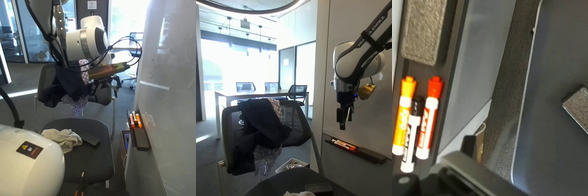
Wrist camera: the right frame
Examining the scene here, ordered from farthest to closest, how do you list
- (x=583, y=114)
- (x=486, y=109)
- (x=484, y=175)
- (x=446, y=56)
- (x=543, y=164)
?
(x=486, y=109) > (x=543, y=164) > (x=583, y=114) > (x=446, y=56) > (x=484, y=175)

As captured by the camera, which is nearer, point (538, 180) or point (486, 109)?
point (538, 180)

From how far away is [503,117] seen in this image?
4.602 feet

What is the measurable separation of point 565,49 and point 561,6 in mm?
73

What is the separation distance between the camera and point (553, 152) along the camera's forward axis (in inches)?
20.59

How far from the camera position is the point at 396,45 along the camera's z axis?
359 mm

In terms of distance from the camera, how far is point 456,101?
78.0 cm

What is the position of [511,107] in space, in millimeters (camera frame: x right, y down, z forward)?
(113, 51, 1378)

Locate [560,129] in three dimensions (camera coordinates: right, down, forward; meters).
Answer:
(0.135, 0.061, 0.509)

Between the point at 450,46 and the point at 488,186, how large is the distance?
28.7 centimetres

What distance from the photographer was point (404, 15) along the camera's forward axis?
0.343m

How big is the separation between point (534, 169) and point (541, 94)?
158mm

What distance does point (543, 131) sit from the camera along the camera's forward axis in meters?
0.519

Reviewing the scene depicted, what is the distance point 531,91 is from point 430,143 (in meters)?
0.214

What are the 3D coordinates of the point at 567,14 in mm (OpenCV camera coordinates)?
(134, -145, 462)

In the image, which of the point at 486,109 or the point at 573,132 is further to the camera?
the point at 486,109

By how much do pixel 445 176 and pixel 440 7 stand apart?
263mm

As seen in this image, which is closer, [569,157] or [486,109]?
[569,157]

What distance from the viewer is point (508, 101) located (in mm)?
1377

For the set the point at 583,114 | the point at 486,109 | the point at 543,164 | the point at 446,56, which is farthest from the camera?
the point at 486,109

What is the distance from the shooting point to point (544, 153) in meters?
0.529

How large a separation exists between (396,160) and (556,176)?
309mm

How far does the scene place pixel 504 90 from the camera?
4.494 ft
